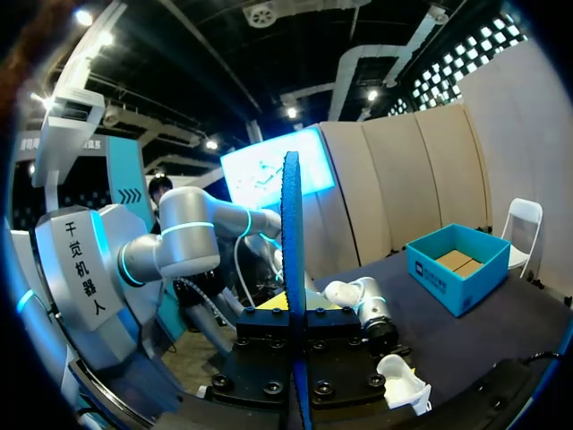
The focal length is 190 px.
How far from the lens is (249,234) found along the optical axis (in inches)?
22.89

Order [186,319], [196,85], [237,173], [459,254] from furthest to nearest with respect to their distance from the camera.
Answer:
[196,85], [186,319], [237,173], [459,254]

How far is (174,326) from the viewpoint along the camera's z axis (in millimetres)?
1779

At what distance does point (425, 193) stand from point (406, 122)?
3.194 feet

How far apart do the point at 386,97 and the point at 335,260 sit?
5558mm

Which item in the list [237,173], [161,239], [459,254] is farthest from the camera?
[237,173]

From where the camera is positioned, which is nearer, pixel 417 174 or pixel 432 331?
pixel 432 331

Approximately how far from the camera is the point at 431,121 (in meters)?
1.790

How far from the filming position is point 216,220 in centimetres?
41.7

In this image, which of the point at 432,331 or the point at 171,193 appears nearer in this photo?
the point at 171,193

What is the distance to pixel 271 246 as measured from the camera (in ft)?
2.213

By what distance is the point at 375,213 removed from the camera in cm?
213.4

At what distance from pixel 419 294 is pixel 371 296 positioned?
0.818 ft

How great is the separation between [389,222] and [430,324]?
80.40 inches

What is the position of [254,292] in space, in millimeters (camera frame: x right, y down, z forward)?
(-594, 961, 2340)

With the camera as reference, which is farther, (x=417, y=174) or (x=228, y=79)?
(x=228, y=79)

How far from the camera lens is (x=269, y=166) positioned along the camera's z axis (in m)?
1.796

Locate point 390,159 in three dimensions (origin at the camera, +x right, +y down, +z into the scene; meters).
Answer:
(1.158, -0.765, 2.102)

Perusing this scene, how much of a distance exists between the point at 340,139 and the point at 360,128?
436 millimetres

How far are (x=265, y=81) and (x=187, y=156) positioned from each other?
3.126m

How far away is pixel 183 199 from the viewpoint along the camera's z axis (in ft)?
1.097

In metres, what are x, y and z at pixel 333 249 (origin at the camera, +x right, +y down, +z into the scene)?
(0.381, 0.324, 2.059)

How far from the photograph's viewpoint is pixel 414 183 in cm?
208.7
